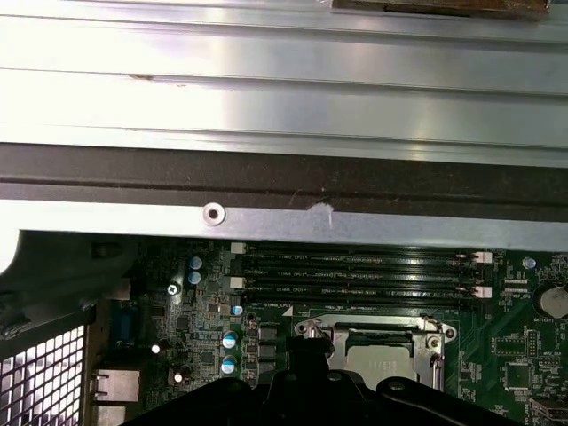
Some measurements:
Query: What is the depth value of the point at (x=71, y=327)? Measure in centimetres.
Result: 16.9
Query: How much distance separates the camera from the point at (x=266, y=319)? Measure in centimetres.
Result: 22.0
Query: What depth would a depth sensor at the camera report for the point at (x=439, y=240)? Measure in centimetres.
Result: 7.6
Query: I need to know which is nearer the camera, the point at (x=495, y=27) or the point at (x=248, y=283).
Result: point at (x=248, y=283)
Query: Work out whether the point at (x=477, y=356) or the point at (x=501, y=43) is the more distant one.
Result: point at (x=501, y=43)
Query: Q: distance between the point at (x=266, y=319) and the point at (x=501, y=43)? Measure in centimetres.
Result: 26.2
